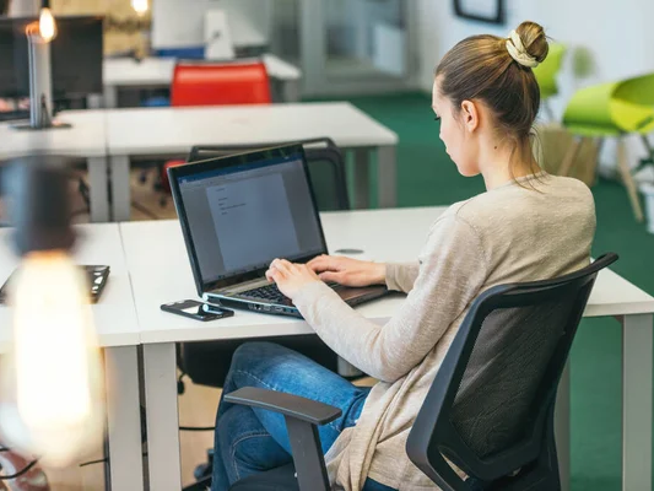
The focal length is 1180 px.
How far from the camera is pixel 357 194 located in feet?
15.3

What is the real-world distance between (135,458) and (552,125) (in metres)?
5.19

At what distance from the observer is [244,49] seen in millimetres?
7562

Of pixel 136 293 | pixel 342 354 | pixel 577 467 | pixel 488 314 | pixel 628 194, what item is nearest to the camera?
pixel 488 314

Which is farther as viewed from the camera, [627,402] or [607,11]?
[607,11]

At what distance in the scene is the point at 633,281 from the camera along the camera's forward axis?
4.88 metres

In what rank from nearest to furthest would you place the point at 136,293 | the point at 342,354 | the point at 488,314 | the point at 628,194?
the point at 488,314
the point at 342,354
the point at 136,293
the point at 628,194

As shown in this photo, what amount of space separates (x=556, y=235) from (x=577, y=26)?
18.5 feet

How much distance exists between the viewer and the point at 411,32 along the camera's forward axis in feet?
35.6

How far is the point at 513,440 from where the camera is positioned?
1.96m

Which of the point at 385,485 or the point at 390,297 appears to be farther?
the point at 390,297

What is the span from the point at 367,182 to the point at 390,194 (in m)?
0.22

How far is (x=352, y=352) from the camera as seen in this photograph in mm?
2027

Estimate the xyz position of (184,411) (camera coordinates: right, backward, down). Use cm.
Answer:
(-43, -356, 50)

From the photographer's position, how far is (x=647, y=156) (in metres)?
6.34

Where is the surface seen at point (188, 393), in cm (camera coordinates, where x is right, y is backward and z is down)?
(-44, -372, 47)

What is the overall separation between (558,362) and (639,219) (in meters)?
4.22

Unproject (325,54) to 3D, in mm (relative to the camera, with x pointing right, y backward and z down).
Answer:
(-11, -10891, -1767)

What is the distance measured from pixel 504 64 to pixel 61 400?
111cm

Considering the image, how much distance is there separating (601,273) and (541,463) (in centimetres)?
67

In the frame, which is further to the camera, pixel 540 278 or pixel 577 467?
pixel 577 467

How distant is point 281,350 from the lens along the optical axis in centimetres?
235

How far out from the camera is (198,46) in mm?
6855
